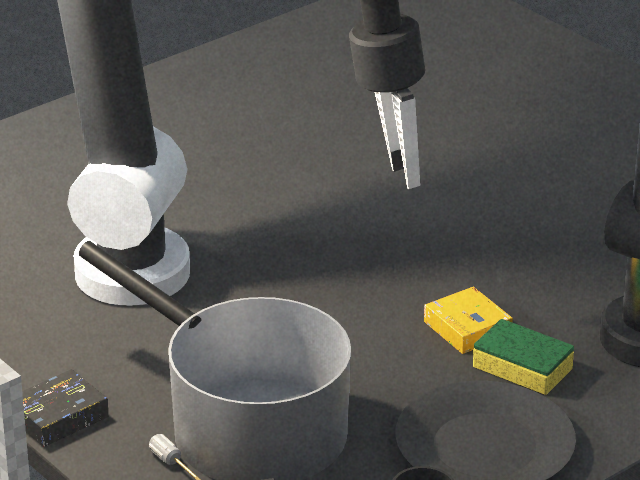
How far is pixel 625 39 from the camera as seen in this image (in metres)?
4.99

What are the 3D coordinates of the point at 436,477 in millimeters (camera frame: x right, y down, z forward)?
(122, 248, 2354)

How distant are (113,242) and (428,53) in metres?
0.76

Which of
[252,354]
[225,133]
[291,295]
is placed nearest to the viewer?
[252,354]

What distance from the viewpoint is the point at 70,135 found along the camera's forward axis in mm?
3079

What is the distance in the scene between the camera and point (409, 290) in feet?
9.07

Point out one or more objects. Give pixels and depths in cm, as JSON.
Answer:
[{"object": "plate", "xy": [486, 432], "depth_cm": 252.2}, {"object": "sponge", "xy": [523, 356], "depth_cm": 259.3}]

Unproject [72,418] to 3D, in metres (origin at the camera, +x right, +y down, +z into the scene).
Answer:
(-0.276, 0.199, 2.514)

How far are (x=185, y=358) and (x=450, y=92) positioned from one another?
0.81 m

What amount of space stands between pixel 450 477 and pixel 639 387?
1.175 feet

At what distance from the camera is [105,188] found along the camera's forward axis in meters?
2.66

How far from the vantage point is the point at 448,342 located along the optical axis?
267.4 cm

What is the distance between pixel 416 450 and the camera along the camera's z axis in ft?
8.14

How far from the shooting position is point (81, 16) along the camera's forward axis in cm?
256.3

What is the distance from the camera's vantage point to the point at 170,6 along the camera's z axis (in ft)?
16.80

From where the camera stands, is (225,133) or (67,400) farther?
(225,133)

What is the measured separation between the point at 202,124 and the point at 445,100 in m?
0.34
